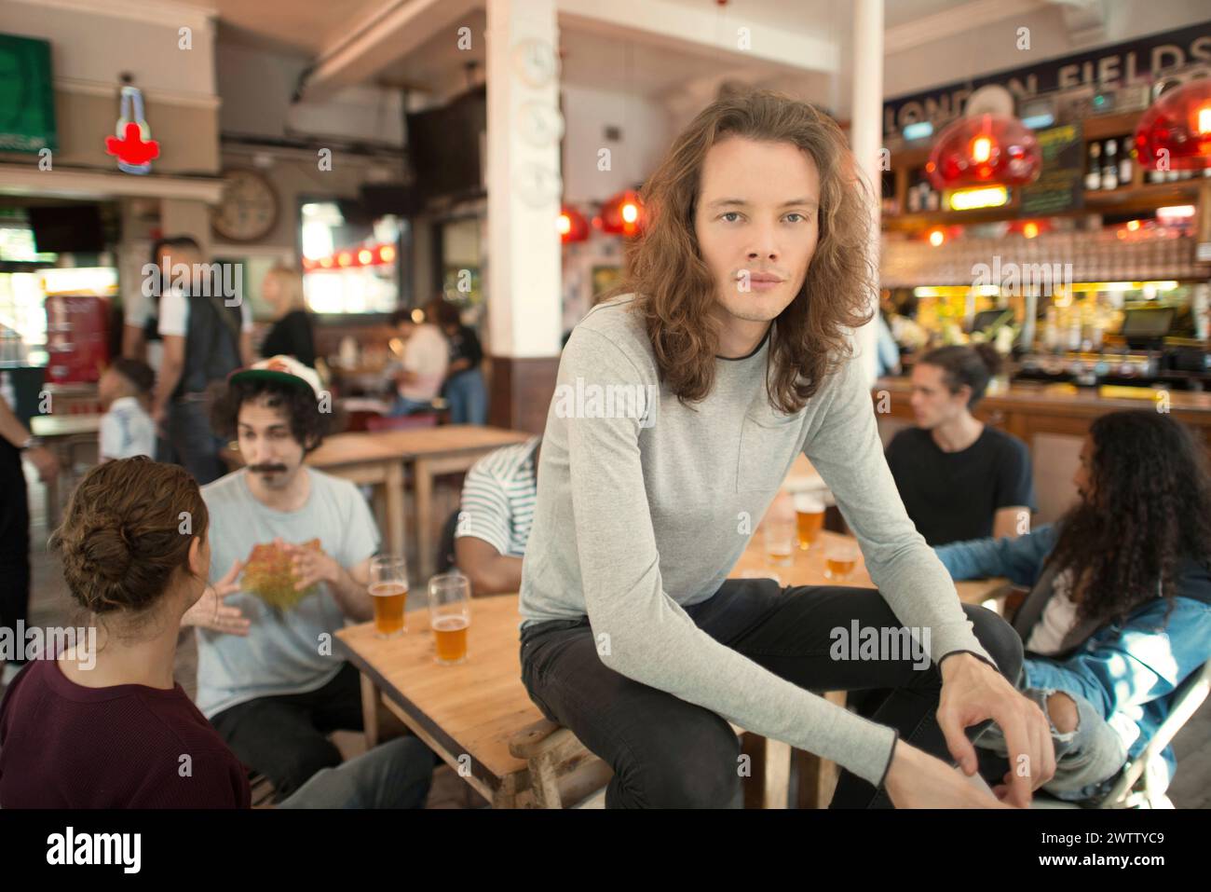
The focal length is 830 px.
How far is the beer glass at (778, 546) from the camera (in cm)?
195.0
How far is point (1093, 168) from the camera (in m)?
5.67
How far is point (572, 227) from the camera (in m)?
6.58
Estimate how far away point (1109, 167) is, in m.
5.57
